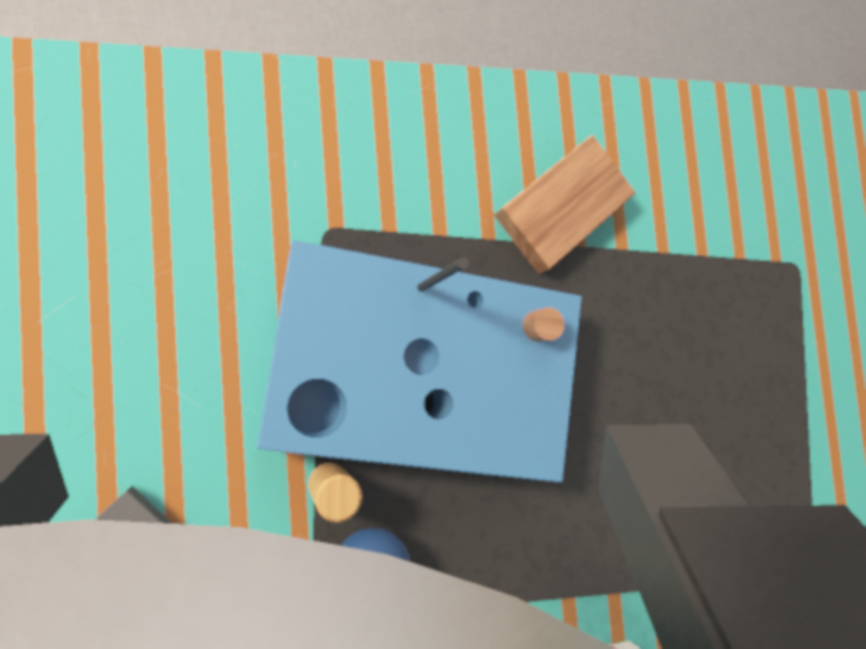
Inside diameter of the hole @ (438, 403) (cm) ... 1.6 centimetres
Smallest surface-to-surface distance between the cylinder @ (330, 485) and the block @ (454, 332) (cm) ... 0.7 centimetres
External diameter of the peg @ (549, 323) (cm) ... 1.7 centimetres
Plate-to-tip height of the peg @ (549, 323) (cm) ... 1.5 centimetres
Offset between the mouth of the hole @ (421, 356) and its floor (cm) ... 1.3 centimetres
